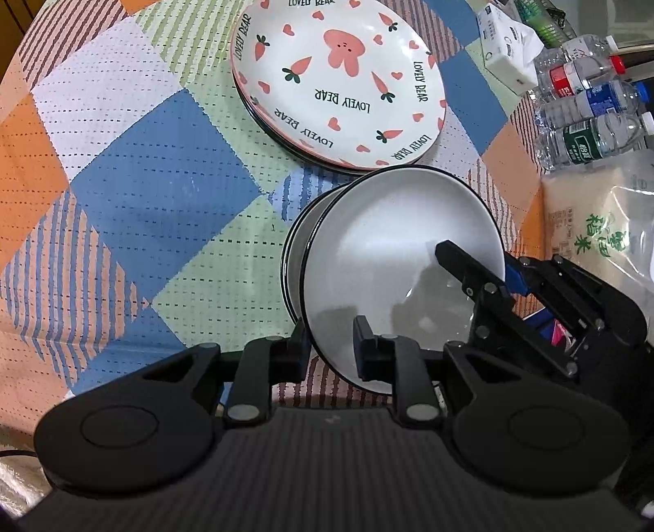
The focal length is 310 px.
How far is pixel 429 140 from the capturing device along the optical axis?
0.243 meters

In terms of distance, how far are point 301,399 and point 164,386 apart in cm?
20.3

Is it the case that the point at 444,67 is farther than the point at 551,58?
No

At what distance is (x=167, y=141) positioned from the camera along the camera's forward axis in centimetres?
20.6

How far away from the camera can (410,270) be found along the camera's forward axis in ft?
0.614

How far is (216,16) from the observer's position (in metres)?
0.215

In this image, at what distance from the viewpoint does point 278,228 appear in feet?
0.793

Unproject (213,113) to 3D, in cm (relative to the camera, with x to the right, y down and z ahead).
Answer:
(-9.7, -11.5, 22.0)

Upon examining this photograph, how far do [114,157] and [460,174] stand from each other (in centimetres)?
34.9

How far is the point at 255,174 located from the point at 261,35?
123 millimetres

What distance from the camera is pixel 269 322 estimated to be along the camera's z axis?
9.32 inches

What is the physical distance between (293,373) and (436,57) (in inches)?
15.77

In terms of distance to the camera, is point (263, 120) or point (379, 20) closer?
point (263, 120)

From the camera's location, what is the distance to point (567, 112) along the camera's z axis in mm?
341

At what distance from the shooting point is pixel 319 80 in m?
0.231

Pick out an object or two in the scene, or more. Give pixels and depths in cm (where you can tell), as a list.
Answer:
- white bowl (393,246)
- white box (507,53): 31.8 cm

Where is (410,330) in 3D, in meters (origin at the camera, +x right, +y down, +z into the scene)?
(0.049, 0.048, 0.180)

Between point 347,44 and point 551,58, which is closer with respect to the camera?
point 347,44
